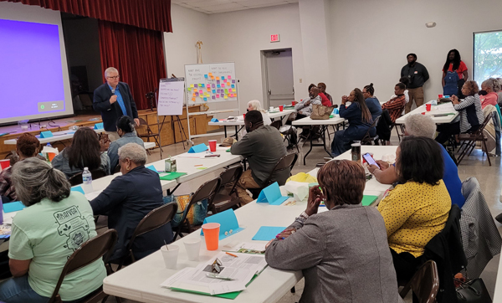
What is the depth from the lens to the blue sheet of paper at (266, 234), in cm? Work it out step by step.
Opposite edges: (251, 239), (286, 227)
Real size across the line of sight ≈ 18.8 cm
Size in pixels = √((286 - 251)² + (239 - 227)²) = 37 px
Focal length ≈ 440 px
Distance = focal length · real size / size in pixels = 440 · 18.8 / 37 = 223.6 cm
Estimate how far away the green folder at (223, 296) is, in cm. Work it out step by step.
Opposite edges: (170, 289), (257, 276)
Real size across the line of sight ≈ 32.9 cm
Size in pixels = √((257 - 170)² + (289 - 276)²) = 88 px
Distance = focal length · real size / size in pixels = 440 · 32.9 / 88 = 164.5 cm
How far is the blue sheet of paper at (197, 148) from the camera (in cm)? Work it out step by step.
Opposite edges: (187, 152), (207, 146)
Real size across the line of sight ≈ 24.2 cm
Size in pixels = √((207 - 187)² + (152 - 146)²) = 21 px
Distance = focal length · real size / size in pixels = 440 · 24.2 / 21 = 507.0 cm
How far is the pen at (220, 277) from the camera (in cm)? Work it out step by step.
Opposite edges: (205, 274), (235, 280)
Real size across the line of sight ≈ 12.2 cm
Size in pixels = √((235 - 205)² + (280 - 274)²) = 31 px
Distance = focal length · real size / size in pixels = 440 · 12.2 / 31 = 173.2 cm
